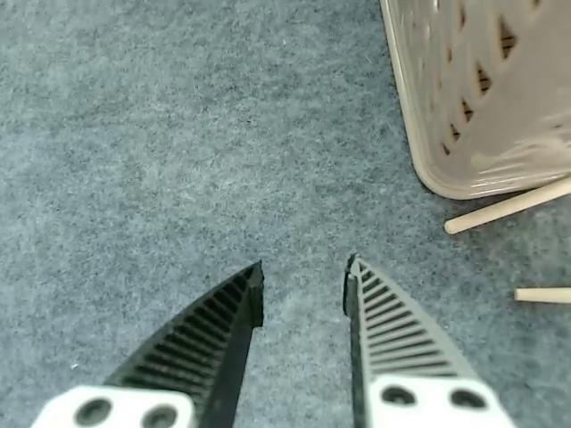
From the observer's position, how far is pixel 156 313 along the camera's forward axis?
0.18m

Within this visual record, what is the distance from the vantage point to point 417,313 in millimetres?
96

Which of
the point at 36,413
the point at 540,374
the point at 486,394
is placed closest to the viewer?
the point at 486,394

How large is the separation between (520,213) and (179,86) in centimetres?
15.9

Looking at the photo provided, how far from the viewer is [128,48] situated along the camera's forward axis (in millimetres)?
205

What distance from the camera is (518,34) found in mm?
69

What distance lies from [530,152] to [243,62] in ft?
0.42

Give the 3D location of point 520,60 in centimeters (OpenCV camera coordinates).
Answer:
(4.2, -2.8, 7.2)

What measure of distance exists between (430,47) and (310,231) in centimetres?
8.2

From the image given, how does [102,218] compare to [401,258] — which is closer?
[401,258]

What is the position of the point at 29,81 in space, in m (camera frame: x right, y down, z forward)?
(-0.135, -0.070, 0.213)

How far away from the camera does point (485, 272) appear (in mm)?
155

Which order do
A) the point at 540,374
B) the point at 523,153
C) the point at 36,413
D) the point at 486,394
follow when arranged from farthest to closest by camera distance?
1. the point at 36,413
2. the point at 540,374
3. the point at 523,153
4. the point at 486,394

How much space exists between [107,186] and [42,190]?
3.5 centimetres

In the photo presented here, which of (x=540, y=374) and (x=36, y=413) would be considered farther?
(x=36, y=413)

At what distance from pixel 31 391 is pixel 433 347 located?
0.594 feet

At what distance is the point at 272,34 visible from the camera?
0.19 m

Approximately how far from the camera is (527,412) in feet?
0.47

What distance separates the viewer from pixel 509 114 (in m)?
0.09

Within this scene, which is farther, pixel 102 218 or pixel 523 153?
pixel 102 218

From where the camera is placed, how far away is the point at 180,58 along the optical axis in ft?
0.65

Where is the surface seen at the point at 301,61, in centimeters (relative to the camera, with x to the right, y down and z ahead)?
(0.8, -7.0, 18.5)

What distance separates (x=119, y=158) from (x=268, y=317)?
0.10 m
